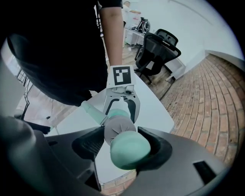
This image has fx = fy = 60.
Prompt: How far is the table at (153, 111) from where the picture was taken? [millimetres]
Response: 390 millimeters.

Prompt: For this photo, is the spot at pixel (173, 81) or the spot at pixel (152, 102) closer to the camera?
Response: The spot at pixel (152, 102).

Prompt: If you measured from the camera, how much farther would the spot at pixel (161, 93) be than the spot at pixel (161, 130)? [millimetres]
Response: 918 millimeters.

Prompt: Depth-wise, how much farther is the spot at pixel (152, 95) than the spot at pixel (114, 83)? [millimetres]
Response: 273 millimeters.

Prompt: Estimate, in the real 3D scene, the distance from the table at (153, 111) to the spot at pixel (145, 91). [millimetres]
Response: 165 millimeters.

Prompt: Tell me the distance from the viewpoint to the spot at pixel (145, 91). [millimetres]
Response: 431 millimeters.

